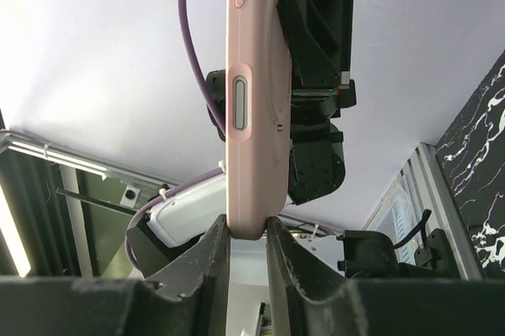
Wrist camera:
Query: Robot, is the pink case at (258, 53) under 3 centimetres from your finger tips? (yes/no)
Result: no
